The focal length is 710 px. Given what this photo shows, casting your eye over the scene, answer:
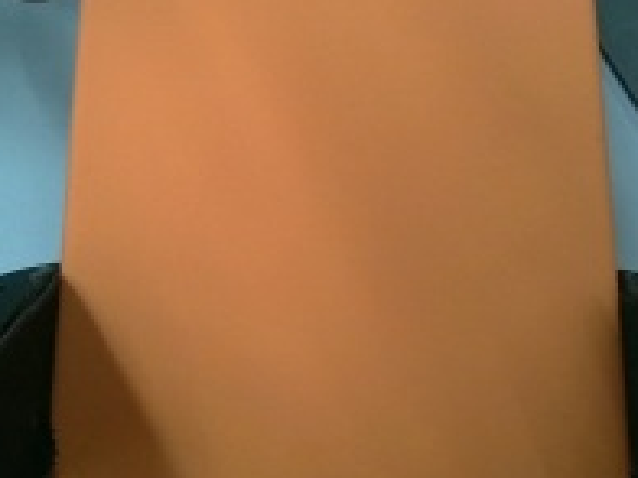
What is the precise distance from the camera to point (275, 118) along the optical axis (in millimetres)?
86

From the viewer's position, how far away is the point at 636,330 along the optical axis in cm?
8.2

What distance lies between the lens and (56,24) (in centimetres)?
17.5

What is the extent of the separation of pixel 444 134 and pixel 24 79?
4.91 inches

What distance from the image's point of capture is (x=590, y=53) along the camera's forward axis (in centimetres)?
9.0

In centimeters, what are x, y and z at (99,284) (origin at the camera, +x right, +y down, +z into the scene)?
(-2.6, 0.5, 8.1)

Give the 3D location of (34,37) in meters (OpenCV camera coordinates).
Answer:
(-0.072, -0.051, 0.174)

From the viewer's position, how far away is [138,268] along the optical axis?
0.081 meters

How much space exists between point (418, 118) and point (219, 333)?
3.5 cm

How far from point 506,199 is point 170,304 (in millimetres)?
41

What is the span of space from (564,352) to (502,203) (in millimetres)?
18

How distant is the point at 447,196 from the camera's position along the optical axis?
0.278 feet

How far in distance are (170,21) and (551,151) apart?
0.161 feet

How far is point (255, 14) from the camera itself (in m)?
0.088

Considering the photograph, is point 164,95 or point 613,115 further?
point 613,115

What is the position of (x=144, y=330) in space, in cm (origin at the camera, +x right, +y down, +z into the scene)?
(-2.0, 1.0, 8.0)

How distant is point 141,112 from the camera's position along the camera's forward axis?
0.085 m

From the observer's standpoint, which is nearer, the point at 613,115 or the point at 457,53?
the point at 457,53

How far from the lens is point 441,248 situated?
83 millimetres

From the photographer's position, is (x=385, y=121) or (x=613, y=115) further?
(x=613, y=115)
